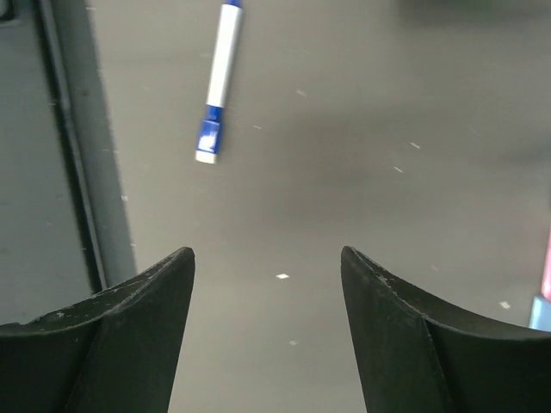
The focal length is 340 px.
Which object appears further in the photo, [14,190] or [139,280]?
[14,190]

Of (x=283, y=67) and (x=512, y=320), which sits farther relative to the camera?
(x=512, y=320)

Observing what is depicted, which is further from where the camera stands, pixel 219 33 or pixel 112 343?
pixel 219 33

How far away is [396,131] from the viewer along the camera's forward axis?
0.812 feet

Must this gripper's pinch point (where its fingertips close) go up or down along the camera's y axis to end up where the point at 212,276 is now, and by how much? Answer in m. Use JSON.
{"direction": "down", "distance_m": 0.035}

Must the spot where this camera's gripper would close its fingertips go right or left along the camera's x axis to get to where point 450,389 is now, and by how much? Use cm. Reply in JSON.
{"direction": "right", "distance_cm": 3.6}

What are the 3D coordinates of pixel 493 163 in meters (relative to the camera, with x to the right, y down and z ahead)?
(0.164, -0.034, 0.251)

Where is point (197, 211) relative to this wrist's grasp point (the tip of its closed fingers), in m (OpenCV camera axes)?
(-0.057, -0.019, 0.114)

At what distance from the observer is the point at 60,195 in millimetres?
258

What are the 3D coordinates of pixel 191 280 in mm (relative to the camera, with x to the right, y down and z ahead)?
(-36, 30, 144)

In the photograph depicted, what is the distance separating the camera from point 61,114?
253 millimetres

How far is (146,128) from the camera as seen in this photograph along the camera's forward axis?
0.818ft

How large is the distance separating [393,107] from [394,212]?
0.079 meters

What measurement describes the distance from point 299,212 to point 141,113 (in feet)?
0.454

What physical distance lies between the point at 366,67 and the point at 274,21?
0.072 meters

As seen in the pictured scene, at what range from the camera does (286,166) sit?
0.833 feet

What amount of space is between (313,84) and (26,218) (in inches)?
9.59

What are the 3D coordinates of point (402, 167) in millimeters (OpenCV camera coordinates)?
(96, -32, 253)

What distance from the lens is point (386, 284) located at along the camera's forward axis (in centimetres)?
10.0

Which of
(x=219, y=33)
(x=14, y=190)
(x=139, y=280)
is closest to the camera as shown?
(x=139, y=280)

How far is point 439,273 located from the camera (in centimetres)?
27.1

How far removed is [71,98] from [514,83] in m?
0.330

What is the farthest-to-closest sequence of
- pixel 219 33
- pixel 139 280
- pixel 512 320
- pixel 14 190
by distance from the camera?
pixel 512 320, pixel 14 190, pixel 219 33, pixel 139 280

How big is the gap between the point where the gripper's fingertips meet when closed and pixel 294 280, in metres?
0.132

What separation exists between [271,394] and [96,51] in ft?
1.028

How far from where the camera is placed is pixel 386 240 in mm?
266

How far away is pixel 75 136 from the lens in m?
0.263
